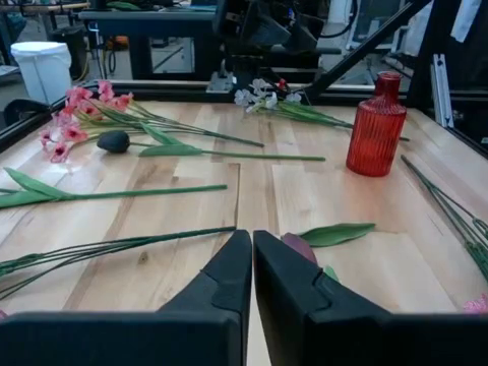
Question: How far should I advance the hand so its fingertips are level with the green leaf at (19, 198) (cm)?
Answer: 24.8

Question: Find: distance between gripper tips and the red vase at (380, 115). [cm]
Answer: 35.6

Question: Right or left: which way to slide the gripper toward the green leaf at (19, 198)?
Answer: left

